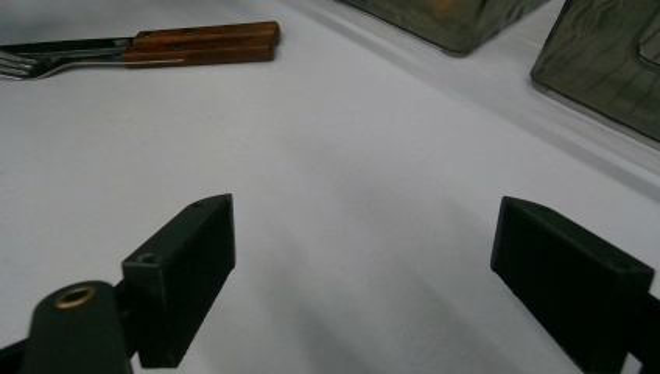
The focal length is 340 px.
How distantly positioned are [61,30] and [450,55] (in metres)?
0.288

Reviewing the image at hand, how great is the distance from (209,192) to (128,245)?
0.128 ft

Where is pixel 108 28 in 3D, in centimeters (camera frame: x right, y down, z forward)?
(-16.8, -12.0, 25.4)

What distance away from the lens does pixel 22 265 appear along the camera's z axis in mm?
138

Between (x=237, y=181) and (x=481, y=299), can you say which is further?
(x=237, y=181)

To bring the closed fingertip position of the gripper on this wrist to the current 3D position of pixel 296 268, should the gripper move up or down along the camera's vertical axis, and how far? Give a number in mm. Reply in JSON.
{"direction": "down", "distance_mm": 25}

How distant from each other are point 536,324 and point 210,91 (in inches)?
7.64

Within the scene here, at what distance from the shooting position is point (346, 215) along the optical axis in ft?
0.467

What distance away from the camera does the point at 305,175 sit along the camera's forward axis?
0.515ft

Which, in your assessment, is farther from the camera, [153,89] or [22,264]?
[153,89]

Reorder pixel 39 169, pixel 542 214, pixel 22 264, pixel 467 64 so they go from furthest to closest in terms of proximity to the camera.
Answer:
pixel 467 64, pixel 39 169, pixel 22 264, pixel 542 214

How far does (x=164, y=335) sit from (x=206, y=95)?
0.164 m

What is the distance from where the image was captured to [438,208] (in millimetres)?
142

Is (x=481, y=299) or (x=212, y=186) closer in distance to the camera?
(x=481, y=299)

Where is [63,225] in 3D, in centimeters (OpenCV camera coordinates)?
(-11.8, 1.7, 14.9)

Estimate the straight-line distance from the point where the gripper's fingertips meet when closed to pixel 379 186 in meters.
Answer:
0.041

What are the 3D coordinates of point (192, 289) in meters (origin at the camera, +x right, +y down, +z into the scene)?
(-0.028, 0.021, 0.069)

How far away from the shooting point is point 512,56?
20.1 cm

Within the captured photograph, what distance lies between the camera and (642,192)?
0.462ft

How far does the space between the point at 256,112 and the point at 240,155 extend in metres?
0.031

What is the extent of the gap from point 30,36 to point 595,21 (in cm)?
36.1

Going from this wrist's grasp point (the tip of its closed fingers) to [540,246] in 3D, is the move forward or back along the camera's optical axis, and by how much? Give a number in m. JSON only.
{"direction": "back", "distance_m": 0.040}

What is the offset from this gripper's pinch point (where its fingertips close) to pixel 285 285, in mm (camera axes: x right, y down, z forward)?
(-25, 30, 13)

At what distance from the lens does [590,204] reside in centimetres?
13.9

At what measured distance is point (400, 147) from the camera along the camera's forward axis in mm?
163

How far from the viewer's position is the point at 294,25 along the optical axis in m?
0.237

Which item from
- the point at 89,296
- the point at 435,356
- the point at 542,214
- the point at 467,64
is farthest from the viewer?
the point at 467,64
